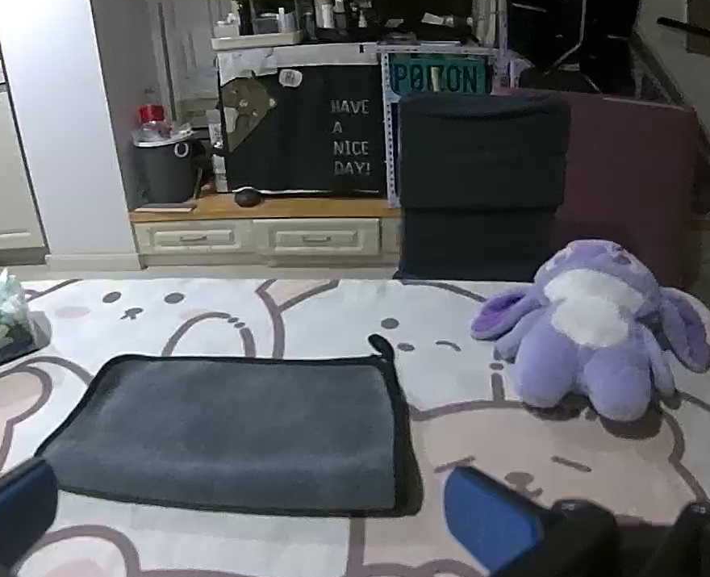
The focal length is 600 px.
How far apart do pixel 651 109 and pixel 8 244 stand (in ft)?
8.817

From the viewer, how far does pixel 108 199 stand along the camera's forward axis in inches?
89.68

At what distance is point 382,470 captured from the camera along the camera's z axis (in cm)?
43.0

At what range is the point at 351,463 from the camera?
445mm

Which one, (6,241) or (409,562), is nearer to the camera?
(409,562)

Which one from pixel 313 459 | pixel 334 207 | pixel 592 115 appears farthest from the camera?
pixel 334 207

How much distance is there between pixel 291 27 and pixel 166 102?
2.459ft

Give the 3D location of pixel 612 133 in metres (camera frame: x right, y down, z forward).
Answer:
(0.854, -0.506, 1.793)

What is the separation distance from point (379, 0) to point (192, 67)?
2.930ft

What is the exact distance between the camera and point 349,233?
90.45 inches

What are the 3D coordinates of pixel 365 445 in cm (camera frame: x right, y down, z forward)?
(1.0, 12.4, 46.9)

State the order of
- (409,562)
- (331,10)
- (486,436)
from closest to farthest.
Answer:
(409,562) → (486,436) → (331,10)

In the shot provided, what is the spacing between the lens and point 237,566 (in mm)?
385

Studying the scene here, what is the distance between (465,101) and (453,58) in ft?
2.863

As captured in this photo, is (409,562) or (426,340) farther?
(426,340)

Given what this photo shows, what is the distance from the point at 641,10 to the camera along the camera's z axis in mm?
1781

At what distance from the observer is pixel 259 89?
7.032 ft

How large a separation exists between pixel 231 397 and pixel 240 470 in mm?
108

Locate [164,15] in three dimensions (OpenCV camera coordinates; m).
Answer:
(-0.776, -1.193, 2.310)

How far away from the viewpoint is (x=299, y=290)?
71.9 cm

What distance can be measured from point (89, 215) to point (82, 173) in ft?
0.643

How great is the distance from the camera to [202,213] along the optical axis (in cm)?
230.0

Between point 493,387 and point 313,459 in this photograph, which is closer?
point 313,459
